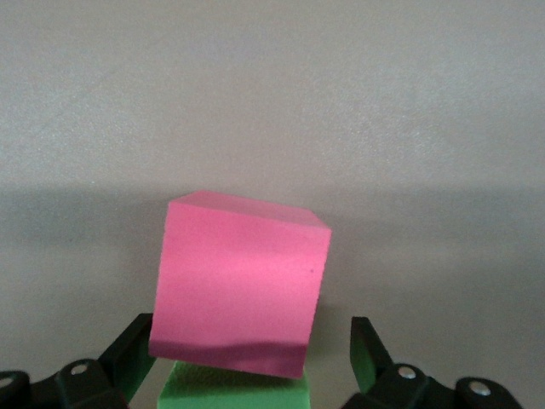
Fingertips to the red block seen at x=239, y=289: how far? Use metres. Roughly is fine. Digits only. 0.06
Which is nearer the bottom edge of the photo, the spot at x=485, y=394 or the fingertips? the spot at x=485, y=394
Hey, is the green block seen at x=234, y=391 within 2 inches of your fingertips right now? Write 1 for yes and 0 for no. 1
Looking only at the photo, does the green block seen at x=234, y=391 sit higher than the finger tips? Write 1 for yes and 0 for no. 0
